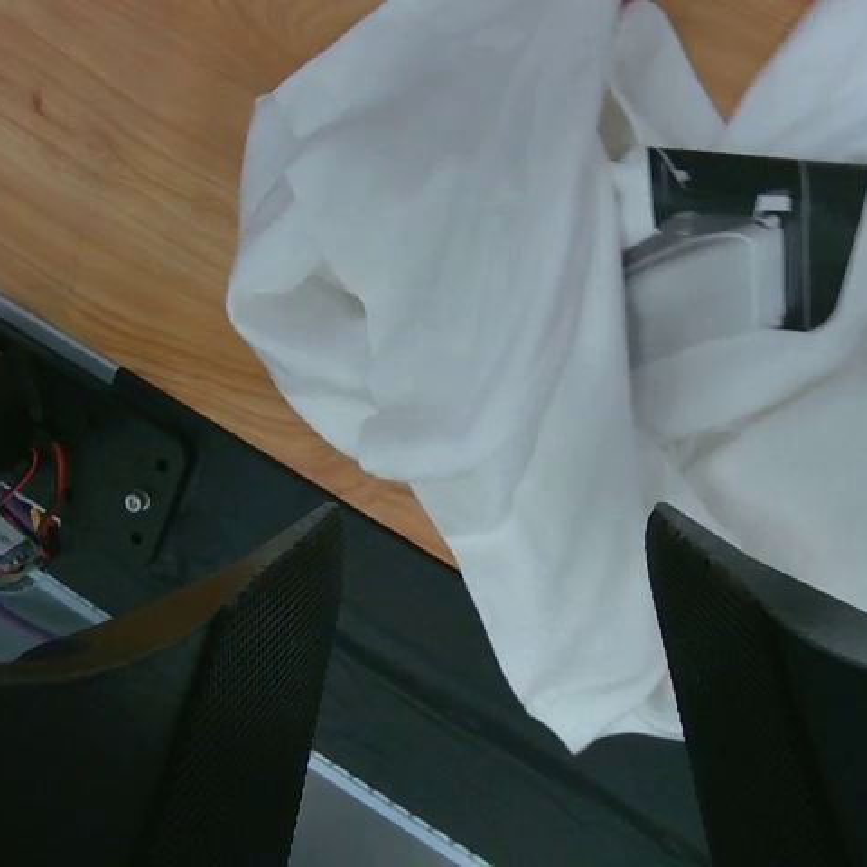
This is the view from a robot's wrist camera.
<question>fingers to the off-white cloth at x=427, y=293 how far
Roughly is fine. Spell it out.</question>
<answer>Ten centimetres.</answer>
